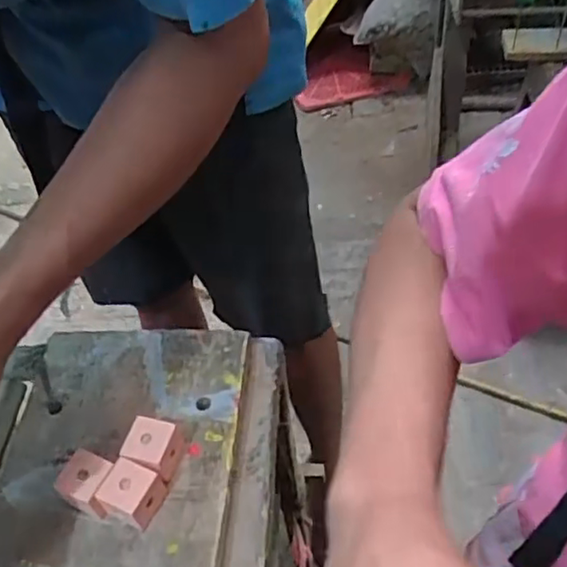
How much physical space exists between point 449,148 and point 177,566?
165.2 centimetres

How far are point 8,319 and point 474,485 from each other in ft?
3.332

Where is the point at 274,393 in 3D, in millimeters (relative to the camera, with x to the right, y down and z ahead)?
(-8, 91, 521)

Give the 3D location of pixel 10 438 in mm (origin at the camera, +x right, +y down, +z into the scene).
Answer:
(-208, 119, 476)

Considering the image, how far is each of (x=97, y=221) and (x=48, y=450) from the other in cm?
22.2

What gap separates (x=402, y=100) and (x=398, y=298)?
1.768 m

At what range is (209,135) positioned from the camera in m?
0.379

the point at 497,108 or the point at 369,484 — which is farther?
the point at 497,108

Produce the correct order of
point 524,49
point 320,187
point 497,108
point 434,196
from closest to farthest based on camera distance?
point 434,196 < point 524,49 < point 320,187 < point 497,108

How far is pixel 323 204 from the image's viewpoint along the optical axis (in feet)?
5.302

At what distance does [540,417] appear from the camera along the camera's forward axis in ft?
3.779

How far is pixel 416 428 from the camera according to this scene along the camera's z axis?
306 mm

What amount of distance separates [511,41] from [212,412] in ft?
3.178

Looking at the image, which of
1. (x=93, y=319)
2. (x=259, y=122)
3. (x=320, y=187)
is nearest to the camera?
(x=259, y=122)

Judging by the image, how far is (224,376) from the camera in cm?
50.0

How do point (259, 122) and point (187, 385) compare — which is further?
point (259, 122)

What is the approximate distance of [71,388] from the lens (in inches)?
19.93

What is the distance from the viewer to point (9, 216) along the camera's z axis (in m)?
1.741

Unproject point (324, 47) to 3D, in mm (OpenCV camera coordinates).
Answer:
(131, -753, 2031)

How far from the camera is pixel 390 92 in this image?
2.036 meters

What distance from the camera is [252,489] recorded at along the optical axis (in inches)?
17.83

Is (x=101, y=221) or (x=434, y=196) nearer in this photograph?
(x=101, y=221)

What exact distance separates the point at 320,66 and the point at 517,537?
184.2cm
